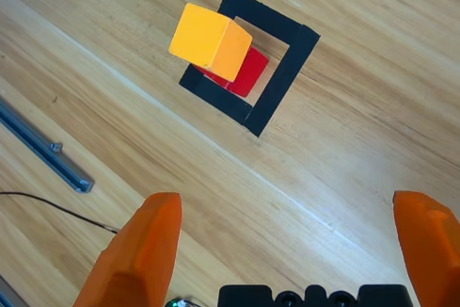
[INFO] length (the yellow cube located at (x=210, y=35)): 5.5 cm.
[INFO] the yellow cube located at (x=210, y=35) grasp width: 3.9 cm.
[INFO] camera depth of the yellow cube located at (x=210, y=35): 25.8 cm.
